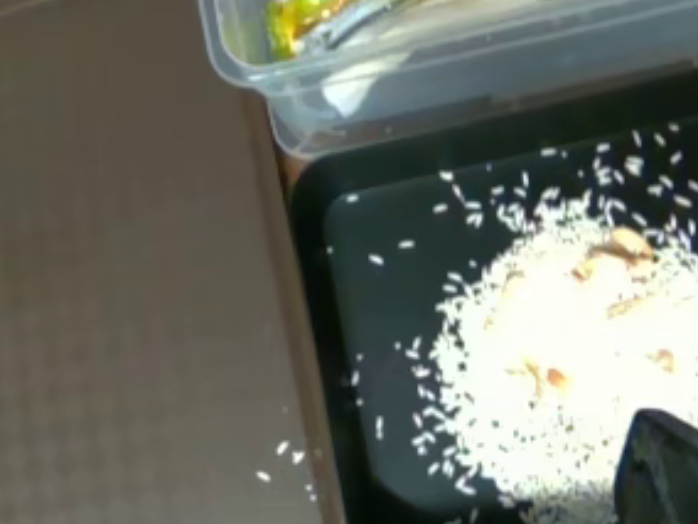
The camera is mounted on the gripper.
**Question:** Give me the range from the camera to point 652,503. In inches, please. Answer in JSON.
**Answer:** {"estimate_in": 4}

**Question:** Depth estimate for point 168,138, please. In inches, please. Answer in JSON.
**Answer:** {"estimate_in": 17}

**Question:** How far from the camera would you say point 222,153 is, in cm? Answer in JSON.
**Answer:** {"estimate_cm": 42}

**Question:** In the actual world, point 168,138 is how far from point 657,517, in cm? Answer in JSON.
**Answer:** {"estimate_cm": 37}

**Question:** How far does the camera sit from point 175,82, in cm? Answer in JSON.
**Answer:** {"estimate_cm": 43}

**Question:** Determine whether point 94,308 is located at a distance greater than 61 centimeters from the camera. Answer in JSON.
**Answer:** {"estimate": false}

